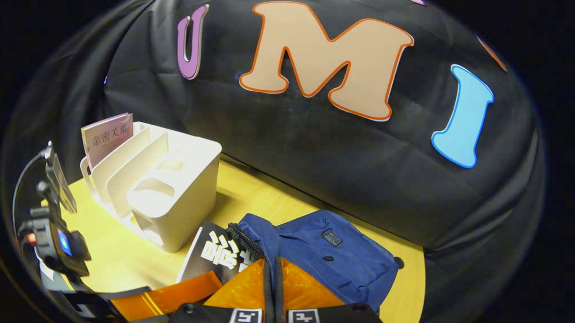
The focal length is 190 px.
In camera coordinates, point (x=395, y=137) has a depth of 39 cm.
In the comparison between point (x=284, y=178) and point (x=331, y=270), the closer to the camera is point (x=331, y=270).
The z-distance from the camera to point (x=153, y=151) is 38 cm.
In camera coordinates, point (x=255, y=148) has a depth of 55 cm.
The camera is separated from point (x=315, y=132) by 45 cm.
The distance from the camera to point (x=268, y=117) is 47 cm.
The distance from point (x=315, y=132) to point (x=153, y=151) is 42 cm.
